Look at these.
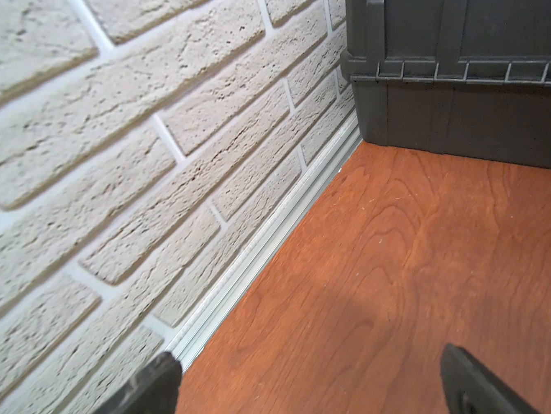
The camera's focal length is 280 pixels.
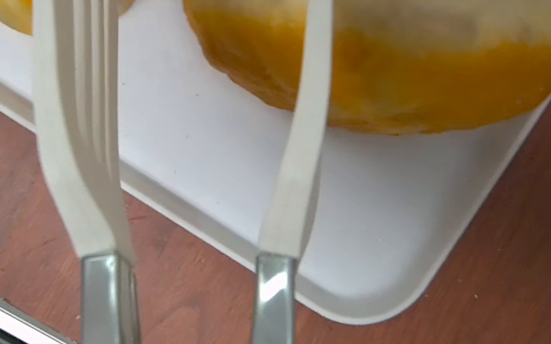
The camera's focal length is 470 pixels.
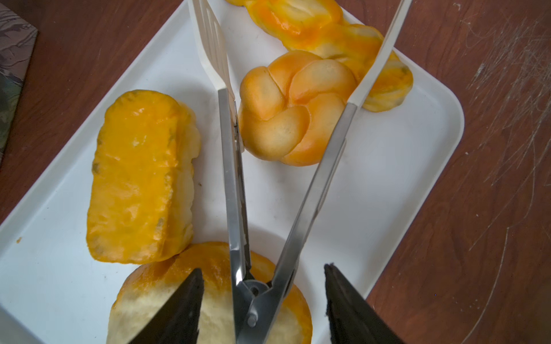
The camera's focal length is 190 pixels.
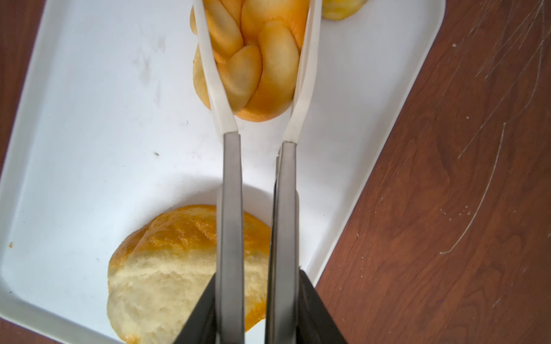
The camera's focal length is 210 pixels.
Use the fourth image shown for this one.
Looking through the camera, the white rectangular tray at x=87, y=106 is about 15.1 cm away.
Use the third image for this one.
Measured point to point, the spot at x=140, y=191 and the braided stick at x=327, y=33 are 17.4 cm apart.
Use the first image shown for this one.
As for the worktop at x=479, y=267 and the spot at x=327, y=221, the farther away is the spot at x=327, y=221.
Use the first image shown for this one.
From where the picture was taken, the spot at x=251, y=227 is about 38.0 cm away.
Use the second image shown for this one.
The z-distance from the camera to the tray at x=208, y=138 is 21.0 cm.
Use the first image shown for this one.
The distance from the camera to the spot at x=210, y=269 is 34.7 cm.
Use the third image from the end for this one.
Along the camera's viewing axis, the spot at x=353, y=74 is 16.3 cm out.
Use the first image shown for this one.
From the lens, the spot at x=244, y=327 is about 27.3 cm away.
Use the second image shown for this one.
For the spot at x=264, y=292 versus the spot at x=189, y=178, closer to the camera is the spot at x=264, y=292.
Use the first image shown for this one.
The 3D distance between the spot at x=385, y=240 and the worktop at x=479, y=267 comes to 8.7 cm.
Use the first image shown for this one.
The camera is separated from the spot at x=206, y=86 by 26.8 cm.
